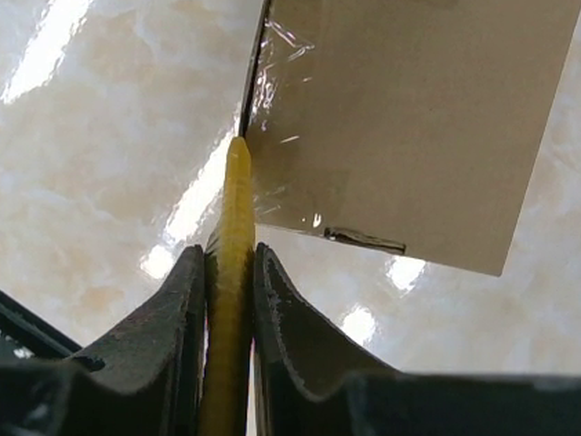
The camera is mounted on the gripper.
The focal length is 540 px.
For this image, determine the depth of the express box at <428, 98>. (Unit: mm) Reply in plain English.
The distance from the camera to the express box at <428, 98> is 187 millimeters.
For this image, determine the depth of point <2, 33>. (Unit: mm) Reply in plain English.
The distance from the camera to point <2, 33> is 246 millimeters.
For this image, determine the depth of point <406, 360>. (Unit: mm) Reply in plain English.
The distance from the camera to point <406, 360> is 279 millimeters.
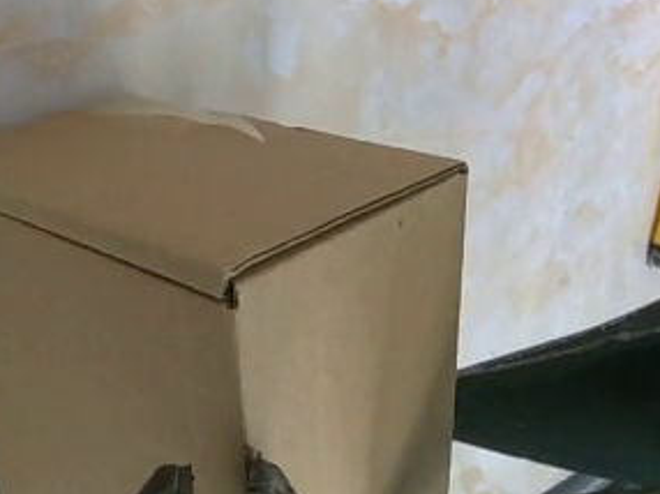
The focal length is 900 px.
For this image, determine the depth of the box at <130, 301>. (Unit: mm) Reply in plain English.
The distance from the camera to the box at <130, 301> is 146 millimeters.
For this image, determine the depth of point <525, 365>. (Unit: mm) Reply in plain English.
The distance from the camera to point <525, 365> is 195 millimeters.
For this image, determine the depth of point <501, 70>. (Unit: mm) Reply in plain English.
The distance from the camera to point <501, 70> is 381 millimeters.
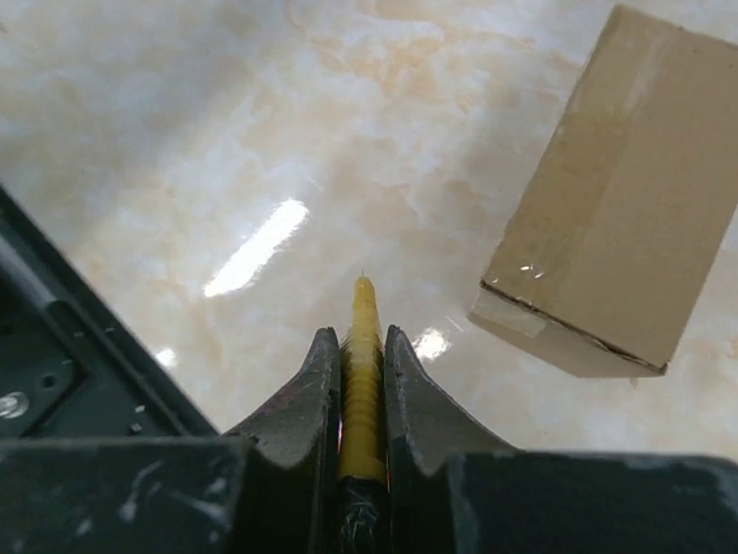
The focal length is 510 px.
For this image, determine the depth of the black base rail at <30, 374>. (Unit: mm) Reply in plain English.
The distance from the camera to the black base rail at <30, 374> is 277 millimeters.
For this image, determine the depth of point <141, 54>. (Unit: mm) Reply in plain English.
The distance from the camera to point <141, 54> is 316 millimeters.
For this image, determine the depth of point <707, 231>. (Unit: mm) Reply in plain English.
The distance from the camera to point <707, 231> is 157 millimeters.
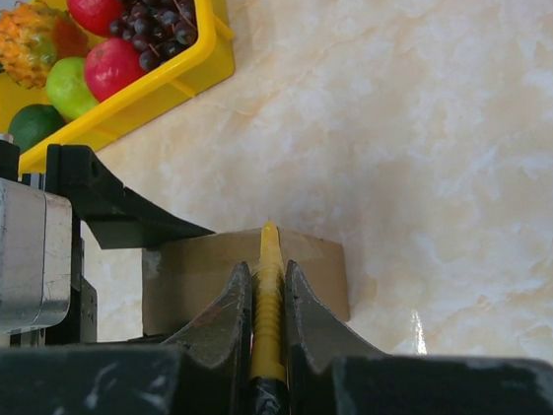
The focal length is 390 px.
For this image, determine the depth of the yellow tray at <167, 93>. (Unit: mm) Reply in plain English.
The distance from the camera to the yellow tray at <167, 93> is 407 millimeters.
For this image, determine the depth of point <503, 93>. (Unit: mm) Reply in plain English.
The distance from the camera to point <503, 93> is 270 millimeters.
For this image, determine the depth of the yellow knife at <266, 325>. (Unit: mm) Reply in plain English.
The distance from the camera to the yellow knife at <266, 325> is 88 millimeters.
